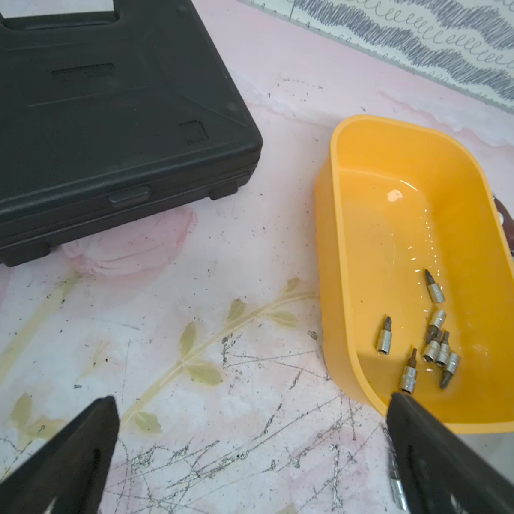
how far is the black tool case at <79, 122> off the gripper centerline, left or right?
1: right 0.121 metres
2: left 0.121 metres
2
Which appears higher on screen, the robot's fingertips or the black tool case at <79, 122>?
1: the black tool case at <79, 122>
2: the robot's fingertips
1
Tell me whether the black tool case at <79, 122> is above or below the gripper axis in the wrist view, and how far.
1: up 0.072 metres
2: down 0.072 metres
1
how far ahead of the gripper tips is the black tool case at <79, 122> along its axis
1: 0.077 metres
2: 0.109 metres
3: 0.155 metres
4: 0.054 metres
3
